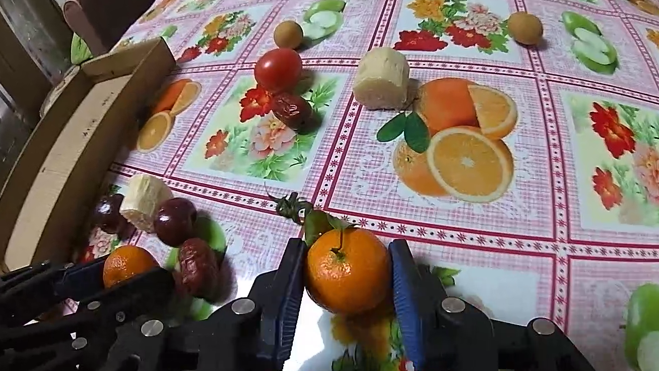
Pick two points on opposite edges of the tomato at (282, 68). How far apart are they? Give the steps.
Physical size ~ 3.4 cm
Opposite edges: (254, 76), (302, 64)
Size in the image = sqrt((302 - 254)**2 + (76 - 64)**2) = 49 px
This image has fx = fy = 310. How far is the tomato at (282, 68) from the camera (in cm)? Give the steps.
Depth = focal length * physical size / size in the image = 310 * 3.4 / 49 = 21.5 cm
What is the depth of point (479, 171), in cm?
15.0
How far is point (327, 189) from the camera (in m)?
0.164
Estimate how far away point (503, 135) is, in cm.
15.8
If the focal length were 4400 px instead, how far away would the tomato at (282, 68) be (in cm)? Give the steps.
Depth = focal length * physical size / size in the image = 4400 * 3.4 / 49 = 305.3 cm
